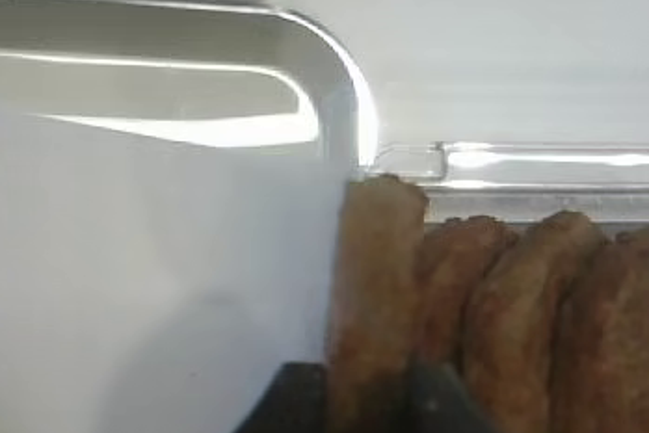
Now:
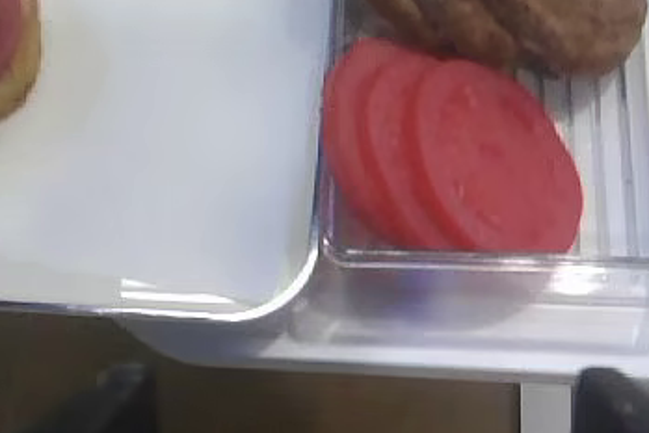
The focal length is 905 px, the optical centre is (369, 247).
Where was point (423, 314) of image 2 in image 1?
out of view
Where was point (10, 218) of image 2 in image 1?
out of view
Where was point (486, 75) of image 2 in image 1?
out of view
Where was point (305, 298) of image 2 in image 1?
out of view
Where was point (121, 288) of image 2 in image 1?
out of view
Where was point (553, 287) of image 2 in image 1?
out of view
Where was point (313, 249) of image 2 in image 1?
out of view
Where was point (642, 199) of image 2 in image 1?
out of view
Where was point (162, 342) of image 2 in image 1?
out of view
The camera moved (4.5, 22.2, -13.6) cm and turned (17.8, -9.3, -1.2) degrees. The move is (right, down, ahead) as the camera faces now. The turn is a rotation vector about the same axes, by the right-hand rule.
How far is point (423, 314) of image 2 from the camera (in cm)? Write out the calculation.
Same point in image 1: out of view, so can't triangulate
Estimated depth ≈ 33.6 cm
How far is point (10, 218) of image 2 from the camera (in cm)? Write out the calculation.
Same point in image 1: out of view, so can't triangulate
Estimated depth ≈ 34.3 cm
